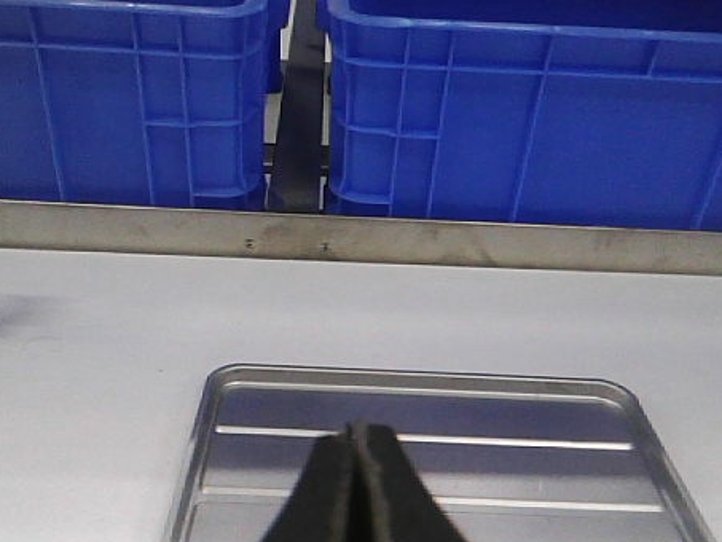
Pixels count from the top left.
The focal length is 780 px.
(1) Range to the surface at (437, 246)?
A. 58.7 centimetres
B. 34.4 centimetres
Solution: A.
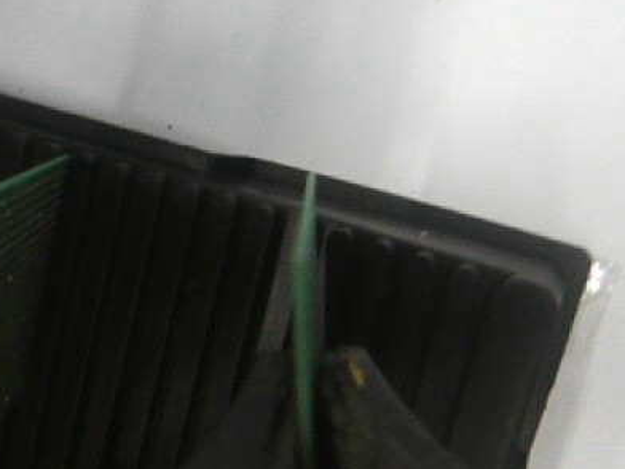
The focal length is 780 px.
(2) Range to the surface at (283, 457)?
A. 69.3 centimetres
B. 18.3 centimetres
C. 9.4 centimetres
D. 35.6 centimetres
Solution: C.
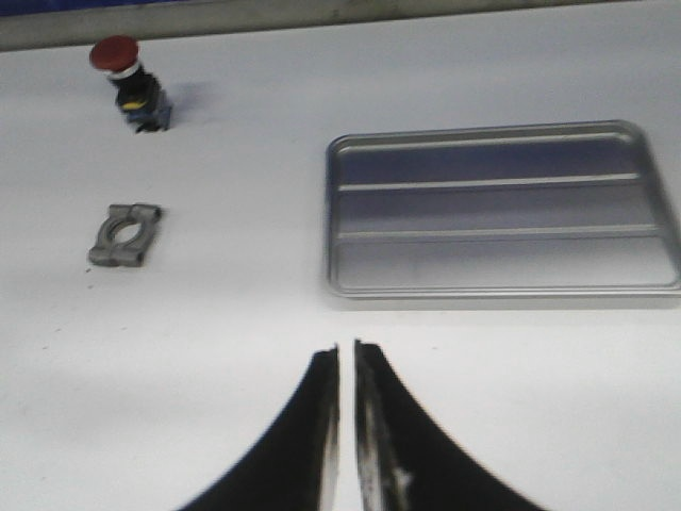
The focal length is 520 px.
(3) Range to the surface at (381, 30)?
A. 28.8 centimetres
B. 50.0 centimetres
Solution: B.
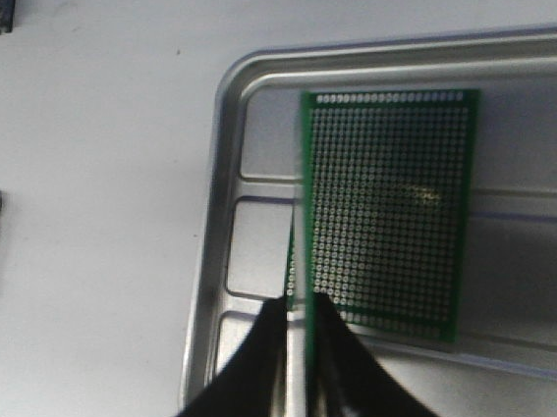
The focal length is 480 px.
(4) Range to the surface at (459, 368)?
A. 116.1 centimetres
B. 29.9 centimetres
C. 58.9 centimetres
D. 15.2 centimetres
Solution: D.
